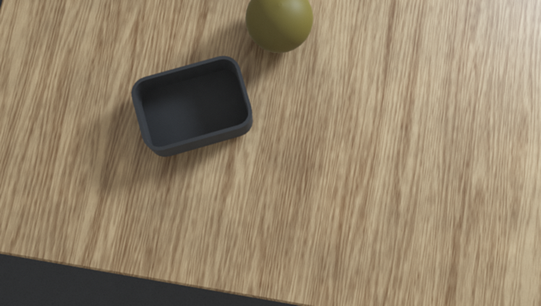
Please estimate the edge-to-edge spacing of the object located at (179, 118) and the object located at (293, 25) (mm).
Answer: 25
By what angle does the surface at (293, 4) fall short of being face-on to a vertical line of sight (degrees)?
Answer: 22
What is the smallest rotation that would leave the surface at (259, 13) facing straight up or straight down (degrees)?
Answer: 37
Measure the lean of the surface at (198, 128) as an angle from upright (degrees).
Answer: 90
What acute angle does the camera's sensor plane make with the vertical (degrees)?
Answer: 80
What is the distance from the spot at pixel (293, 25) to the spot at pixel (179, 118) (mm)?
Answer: 133
